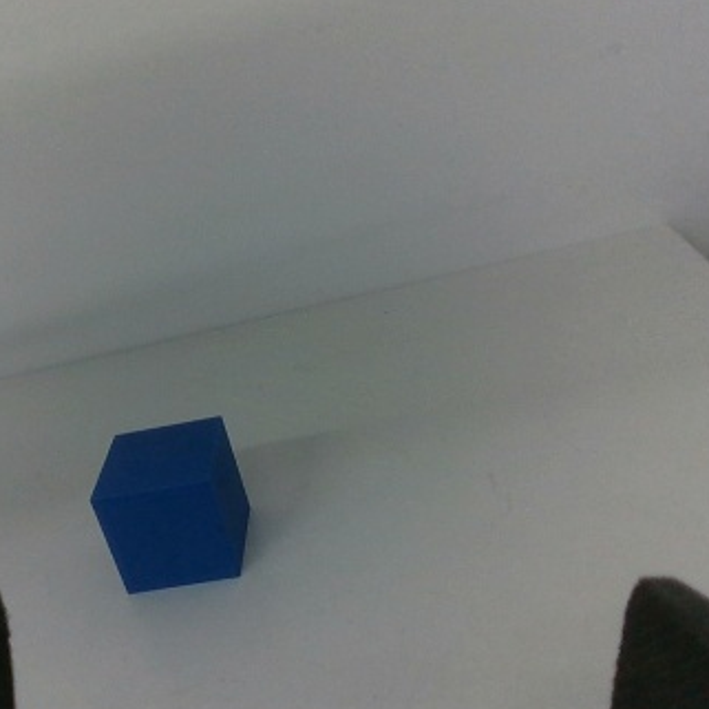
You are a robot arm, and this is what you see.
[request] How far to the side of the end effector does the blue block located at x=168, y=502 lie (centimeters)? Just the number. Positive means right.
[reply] -4
